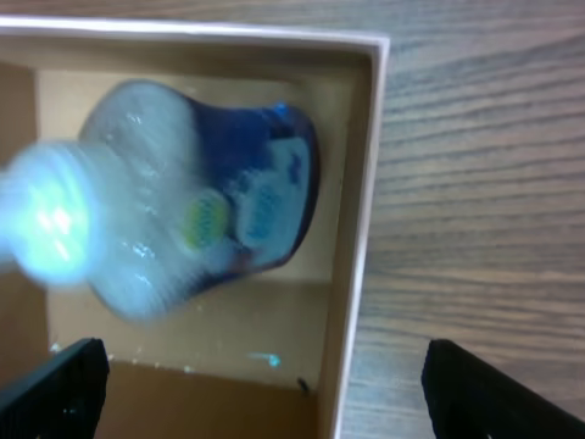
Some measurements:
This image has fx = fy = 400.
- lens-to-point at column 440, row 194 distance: 0.219 meters
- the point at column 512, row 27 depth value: 0.200 meters
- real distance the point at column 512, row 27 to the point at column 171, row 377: 0.269 meters
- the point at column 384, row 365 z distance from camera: 0.241 meters
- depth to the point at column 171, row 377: 0.242 meters
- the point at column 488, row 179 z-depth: 0.216 meters
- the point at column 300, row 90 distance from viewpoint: 0.211 meters
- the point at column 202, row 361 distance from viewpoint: 0.247 meters
